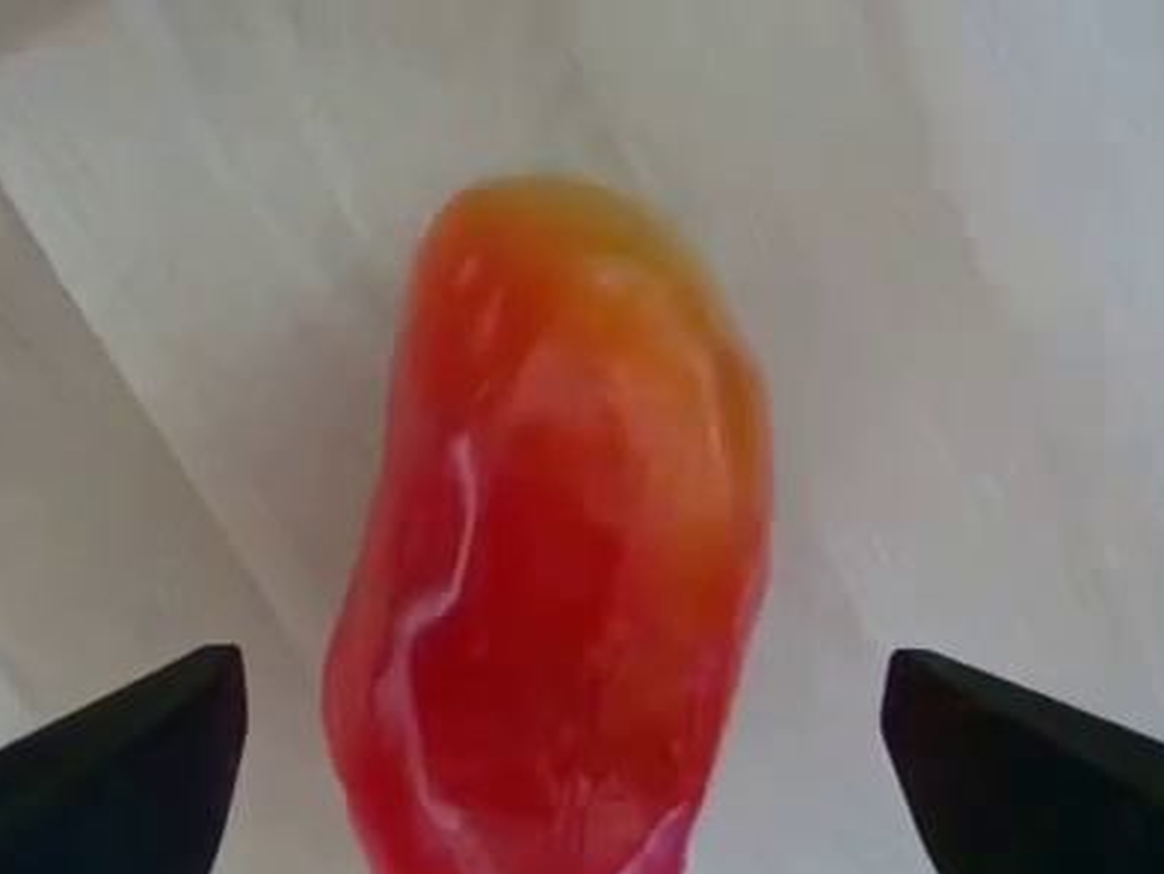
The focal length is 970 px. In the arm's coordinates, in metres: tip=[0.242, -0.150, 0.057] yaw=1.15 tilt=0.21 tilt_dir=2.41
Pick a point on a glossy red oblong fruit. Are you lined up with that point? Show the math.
Glossy red oblong fruit: pixel (558, 582)
Where the gripper would land: (560, 657)
Offset right in the image ≈ 0.000 m
Offset up in the image ≈ 0.010 m
Image right, in the arm's axes = (cos(yaw), sin(yaw)) = (cos(1.15), sin(1.15)) = (0.408, 0.913)
Image up, in the arm's axes = (-sin(yaw), cos(yaw)) = (-0.913, 0.408)
Move = offset right * image right + offset up * image up = 0.000 * (0.408, 0.913) + 0.010 * (-0.913, 0.408) = (-0.009, 0.004) m
Target = tip + move = (0.242, -0.150) + (-0.009, 0.004) = (0.233, -0.146) m
Distance to move = sqrt((-0.009)^2 + 0.004^2) = 0.010 m
Lined up (within 0.02 m)? 0.010 < 0.02, so yes
